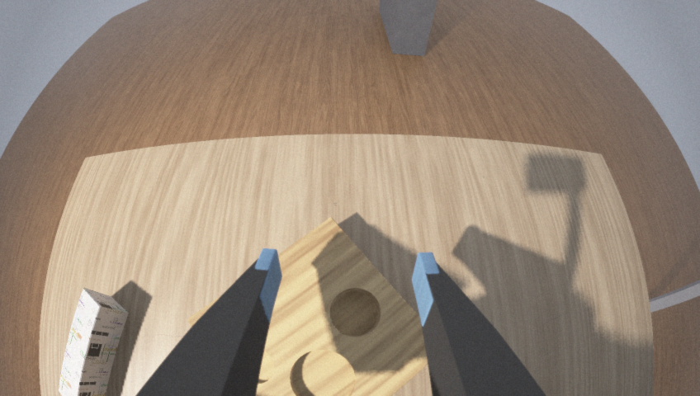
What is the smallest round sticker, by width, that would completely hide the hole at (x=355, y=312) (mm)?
31
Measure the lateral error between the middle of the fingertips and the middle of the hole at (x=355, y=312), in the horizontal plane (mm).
23
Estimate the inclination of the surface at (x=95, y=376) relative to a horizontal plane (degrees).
90
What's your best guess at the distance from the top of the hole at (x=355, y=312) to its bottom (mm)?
16
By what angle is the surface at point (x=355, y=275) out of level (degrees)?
0
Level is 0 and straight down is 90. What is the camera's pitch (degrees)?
62
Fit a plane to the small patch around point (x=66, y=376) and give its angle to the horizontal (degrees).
0
